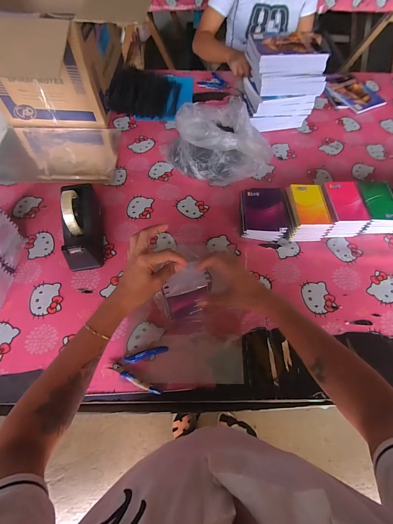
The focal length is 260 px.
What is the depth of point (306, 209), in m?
0.649
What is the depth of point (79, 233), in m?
0.595
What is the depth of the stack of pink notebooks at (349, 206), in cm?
69.6
